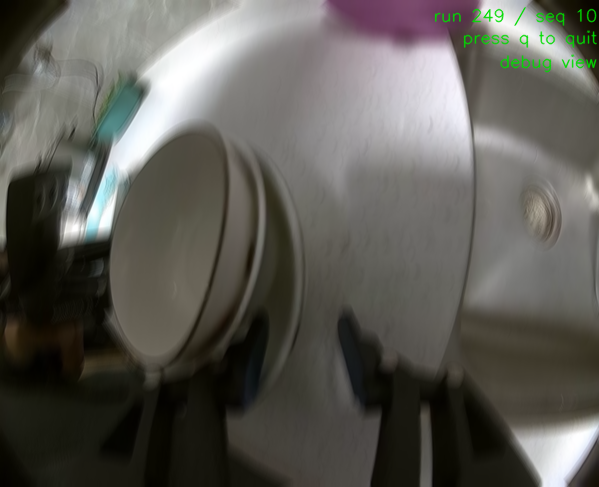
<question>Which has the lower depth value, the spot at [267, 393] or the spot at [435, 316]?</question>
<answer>the spot at [435, 316]</answer>
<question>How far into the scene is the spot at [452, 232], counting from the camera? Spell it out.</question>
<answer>ten centimetres</answer>
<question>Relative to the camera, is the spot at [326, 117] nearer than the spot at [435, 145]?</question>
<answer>no</answer>
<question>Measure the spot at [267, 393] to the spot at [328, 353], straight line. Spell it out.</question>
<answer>six centimetres</answer>
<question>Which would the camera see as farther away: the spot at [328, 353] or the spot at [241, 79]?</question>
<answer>the spot at [241, 79]</answer>
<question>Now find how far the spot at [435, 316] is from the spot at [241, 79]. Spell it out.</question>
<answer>twenty-nine centimetres</answer>
